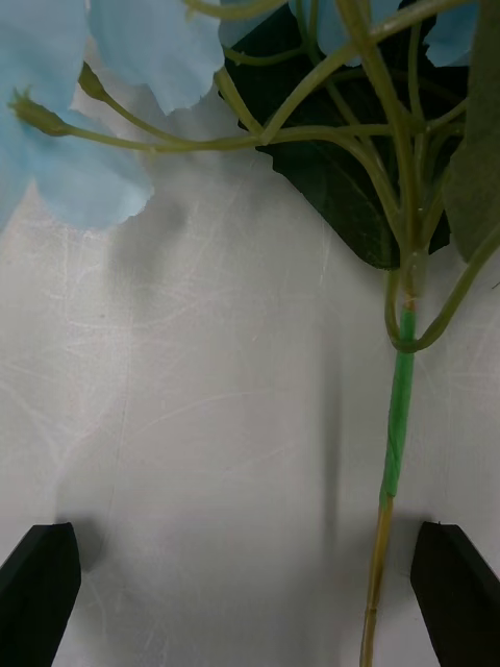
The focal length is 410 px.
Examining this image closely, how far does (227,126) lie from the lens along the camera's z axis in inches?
3.76

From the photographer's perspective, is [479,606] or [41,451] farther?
[41,451]

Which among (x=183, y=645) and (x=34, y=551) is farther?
(x=183, y=645)

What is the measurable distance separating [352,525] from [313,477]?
0.054 ft

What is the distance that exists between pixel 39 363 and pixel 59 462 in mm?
26

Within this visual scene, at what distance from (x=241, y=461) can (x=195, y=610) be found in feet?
0.141

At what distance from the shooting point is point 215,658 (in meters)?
0.108

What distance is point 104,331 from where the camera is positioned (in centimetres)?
10.0

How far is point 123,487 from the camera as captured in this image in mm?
104

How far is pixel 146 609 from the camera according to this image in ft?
0.351

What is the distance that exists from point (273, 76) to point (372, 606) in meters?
0.131

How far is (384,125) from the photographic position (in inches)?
3.39

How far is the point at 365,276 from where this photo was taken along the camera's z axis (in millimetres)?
98

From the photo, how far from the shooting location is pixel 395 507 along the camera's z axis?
10.4 cm

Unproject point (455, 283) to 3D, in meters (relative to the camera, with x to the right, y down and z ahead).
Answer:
(0.050, -0.012, 0.098)

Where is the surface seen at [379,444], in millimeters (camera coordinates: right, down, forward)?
(33, 28, 102)

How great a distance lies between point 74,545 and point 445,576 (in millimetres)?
88

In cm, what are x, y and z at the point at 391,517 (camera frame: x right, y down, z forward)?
(3.6, 4.7, 10.3)

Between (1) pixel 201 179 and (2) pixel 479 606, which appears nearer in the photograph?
(2) pixel 479 606

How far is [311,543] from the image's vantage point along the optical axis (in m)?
0.105
